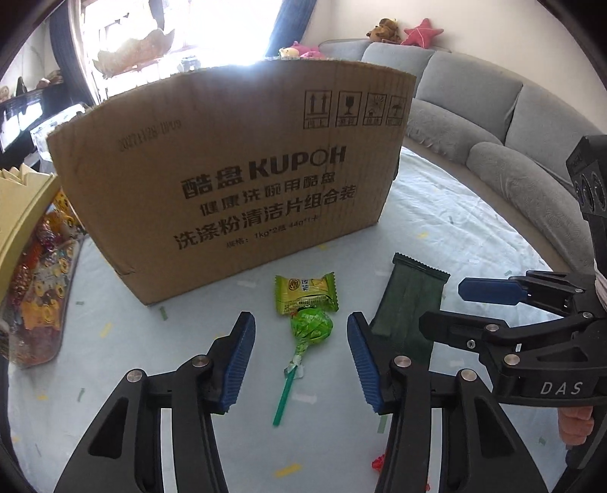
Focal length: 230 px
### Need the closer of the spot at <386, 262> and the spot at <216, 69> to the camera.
the spot at <216, 69>

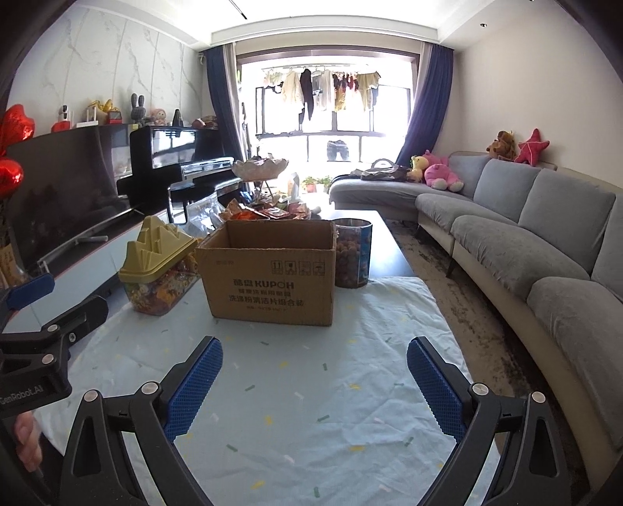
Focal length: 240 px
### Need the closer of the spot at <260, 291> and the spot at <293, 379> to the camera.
the spot at <293, 379>

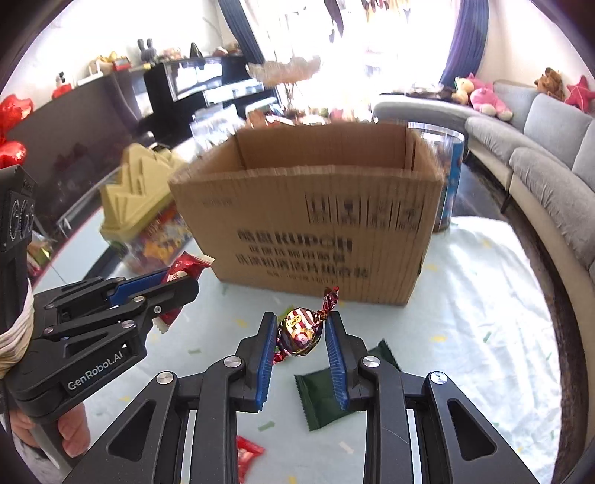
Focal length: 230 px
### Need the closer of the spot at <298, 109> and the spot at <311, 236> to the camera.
the spot at <311, 236>

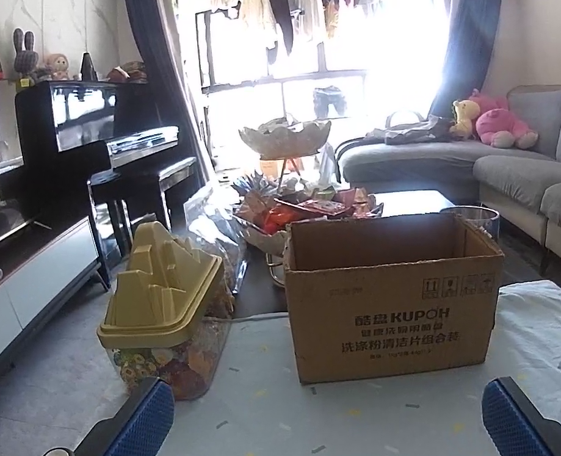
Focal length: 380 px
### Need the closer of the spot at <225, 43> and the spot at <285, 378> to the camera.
the spot at <285, 378>

